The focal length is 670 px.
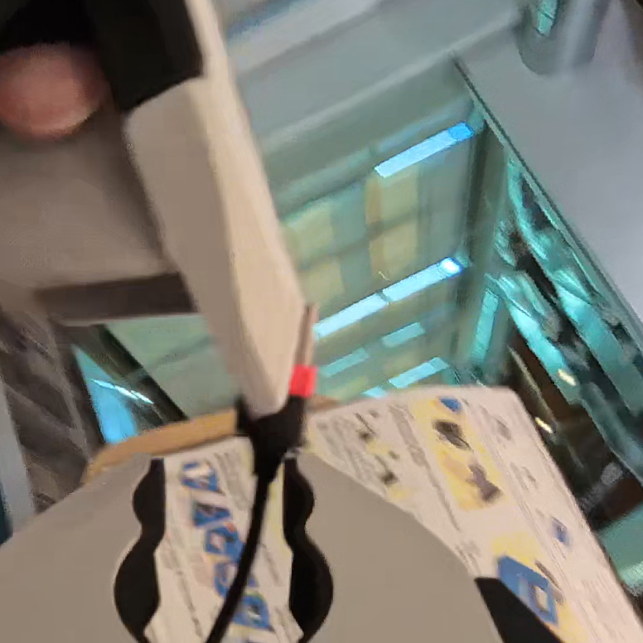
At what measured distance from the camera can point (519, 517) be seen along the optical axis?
57.0cm

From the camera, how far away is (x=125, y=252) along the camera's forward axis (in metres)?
0.121

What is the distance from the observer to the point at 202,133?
113 millimetres

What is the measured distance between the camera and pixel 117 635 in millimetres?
75

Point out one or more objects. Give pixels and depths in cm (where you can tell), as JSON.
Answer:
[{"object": "black USB cable", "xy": [240, 590]}, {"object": "red collar", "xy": [301, 382], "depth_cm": 13.3}]

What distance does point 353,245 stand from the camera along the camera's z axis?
5.379 m

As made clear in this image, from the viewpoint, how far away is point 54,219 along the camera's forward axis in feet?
0.401
